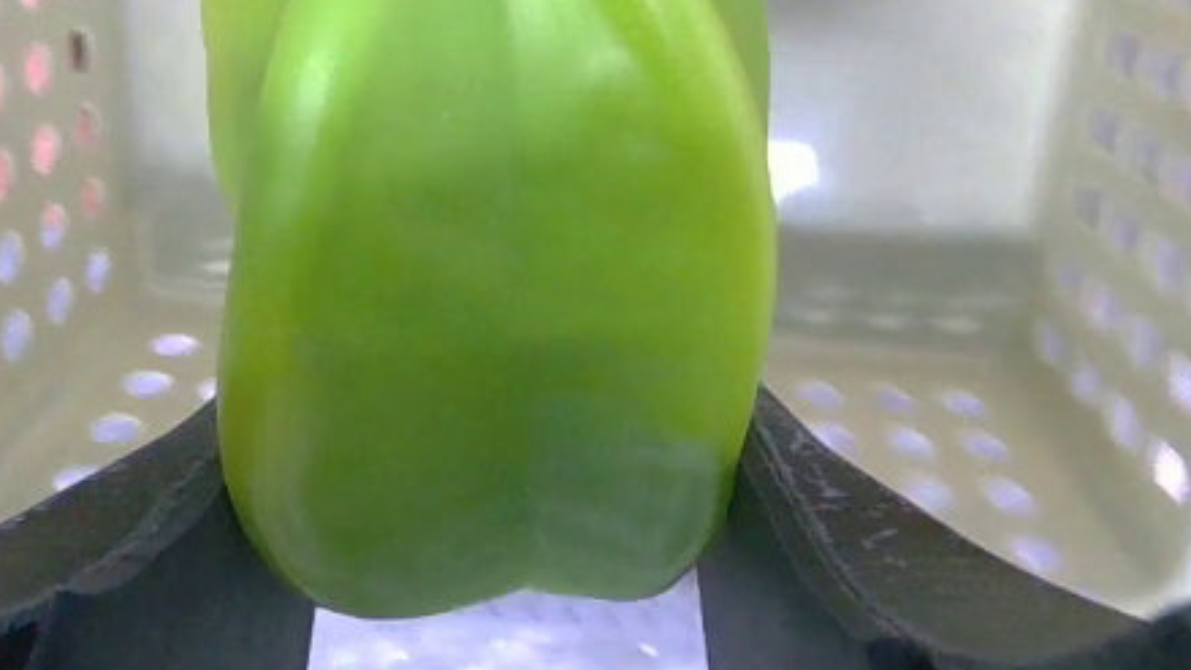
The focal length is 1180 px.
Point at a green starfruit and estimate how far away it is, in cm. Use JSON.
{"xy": [489, 74], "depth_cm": 8.5}
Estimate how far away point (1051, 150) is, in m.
0.24
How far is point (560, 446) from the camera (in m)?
0.10
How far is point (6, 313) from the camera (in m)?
0.20
